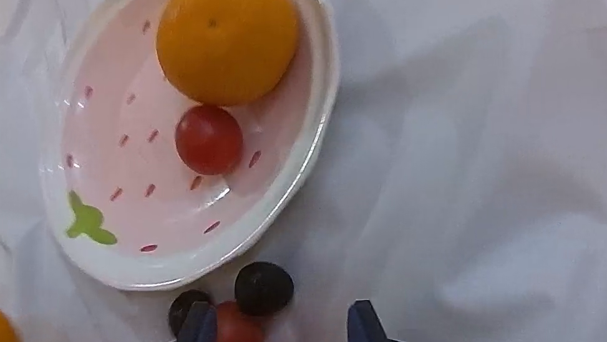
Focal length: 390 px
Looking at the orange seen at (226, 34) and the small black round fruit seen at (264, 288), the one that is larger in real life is the orange.
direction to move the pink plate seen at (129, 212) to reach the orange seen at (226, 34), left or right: right
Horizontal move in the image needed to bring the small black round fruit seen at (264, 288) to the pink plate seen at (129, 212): left.
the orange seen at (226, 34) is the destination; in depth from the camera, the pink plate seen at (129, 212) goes closer
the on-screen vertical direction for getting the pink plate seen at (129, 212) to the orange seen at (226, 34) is up
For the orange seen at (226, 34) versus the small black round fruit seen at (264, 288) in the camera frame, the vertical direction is up.
